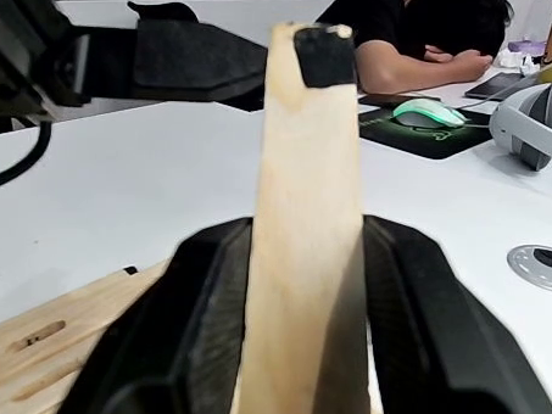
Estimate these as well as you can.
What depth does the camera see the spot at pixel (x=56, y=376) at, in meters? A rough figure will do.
about 0.20 meters
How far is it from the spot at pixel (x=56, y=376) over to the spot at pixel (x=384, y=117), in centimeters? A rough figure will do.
about 64 centimeters
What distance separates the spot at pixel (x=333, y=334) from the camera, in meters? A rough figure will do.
about 0.08 meters
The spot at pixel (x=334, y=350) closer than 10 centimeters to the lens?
yes
